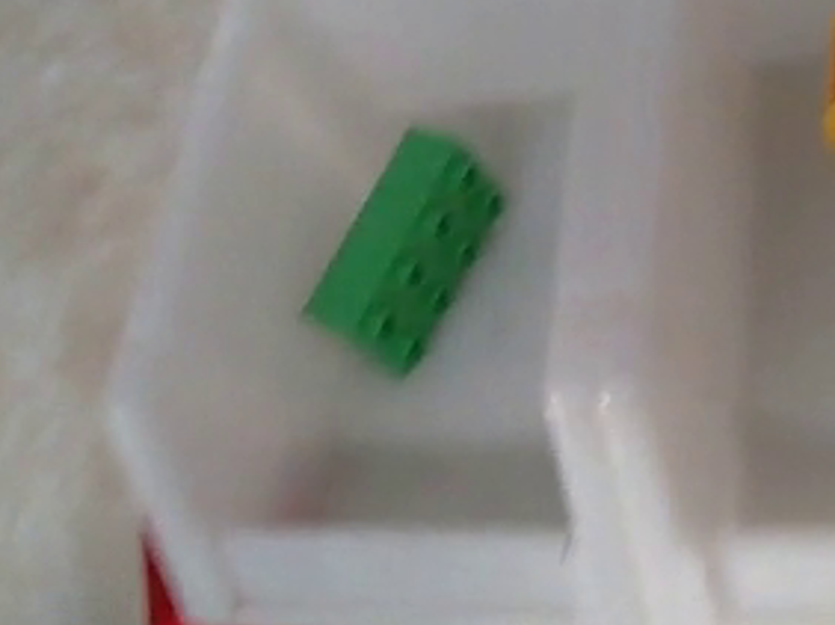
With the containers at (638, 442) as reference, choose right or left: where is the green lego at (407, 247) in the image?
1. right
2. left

2.

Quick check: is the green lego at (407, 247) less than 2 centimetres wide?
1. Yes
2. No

2.

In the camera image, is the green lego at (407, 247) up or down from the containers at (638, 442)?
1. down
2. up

2.

